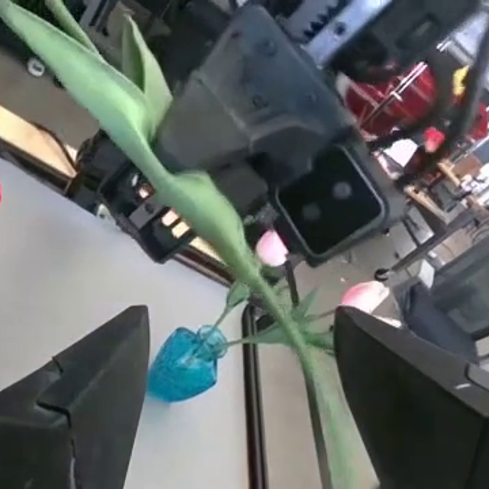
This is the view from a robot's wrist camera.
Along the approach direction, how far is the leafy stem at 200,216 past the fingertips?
Still 3.2 centimeters.
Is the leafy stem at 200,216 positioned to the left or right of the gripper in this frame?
Easy: left.
